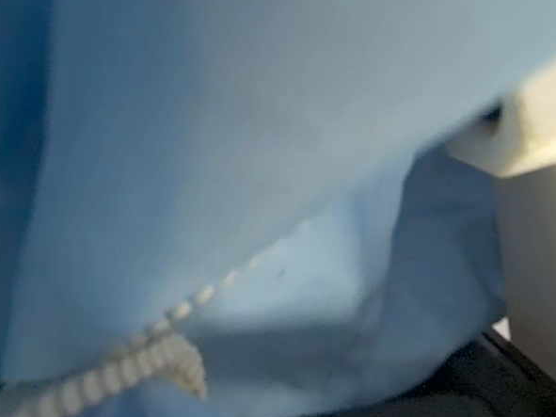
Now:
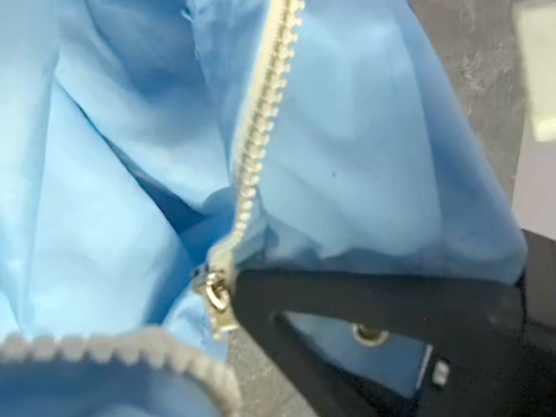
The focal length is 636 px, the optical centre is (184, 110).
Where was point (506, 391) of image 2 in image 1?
moved
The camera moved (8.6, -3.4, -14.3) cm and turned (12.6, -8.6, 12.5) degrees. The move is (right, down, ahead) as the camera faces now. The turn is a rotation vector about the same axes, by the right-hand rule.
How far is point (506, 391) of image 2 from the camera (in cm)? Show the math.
Match in image 1: it moved, so can't triangulate
Depth by eye ≈ 13.9 cm
